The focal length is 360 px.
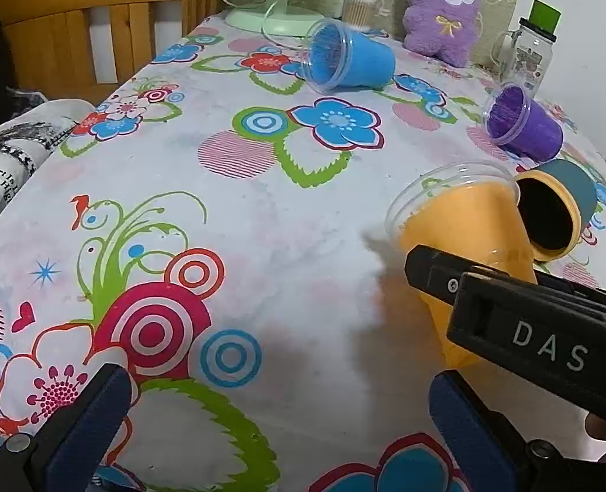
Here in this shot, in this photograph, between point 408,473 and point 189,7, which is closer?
point 408,473

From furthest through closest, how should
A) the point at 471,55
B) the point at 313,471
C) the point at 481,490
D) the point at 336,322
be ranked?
the point at 471,55
the point at 336,322
the point at 313,471
the point at 481,490

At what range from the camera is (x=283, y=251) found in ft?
0.638

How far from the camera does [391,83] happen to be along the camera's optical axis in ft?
1.294

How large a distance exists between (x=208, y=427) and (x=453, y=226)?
0.132 meters

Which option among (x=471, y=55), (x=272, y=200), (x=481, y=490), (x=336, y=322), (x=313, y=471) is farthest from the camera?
(x=471, y=55)

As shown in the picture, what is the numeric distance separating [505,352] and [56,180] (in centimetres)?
26.5

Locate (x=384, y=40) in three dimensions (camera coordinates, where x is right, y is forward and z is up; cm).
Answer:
(15.0, 55.2, 36.5)

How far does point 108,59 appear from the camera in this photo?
638mm

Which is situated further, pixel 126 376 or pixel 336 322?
pixel 336 322

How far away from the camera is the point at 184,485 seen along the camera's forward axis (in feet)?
0.360

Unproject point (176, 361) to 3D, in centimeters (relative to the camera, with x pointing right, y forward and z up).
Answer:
(-5.4, 14.3, -5.0)

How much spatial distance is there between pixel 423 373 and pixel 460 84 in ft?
1.522

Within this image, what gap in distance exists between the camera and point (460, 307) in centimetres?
9.0

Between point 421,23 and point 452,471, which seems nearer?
point 452,471

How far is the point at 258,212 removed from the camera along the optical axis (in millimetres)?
211

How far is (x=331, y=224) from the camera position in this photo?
0.214 m

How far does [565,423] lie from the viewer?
145 millimetres

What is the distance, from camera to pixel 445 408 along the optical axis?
0.096 m

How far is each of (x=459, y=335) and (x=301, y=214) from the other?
140 millimetres

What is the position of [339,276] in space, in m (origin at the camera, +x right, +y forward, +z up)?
(0.019, 0.190, -0.016)

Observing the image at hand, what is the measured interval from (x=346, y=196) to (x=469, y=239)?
106mm

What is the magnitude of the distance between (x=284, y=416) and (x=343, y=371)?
0.112ft
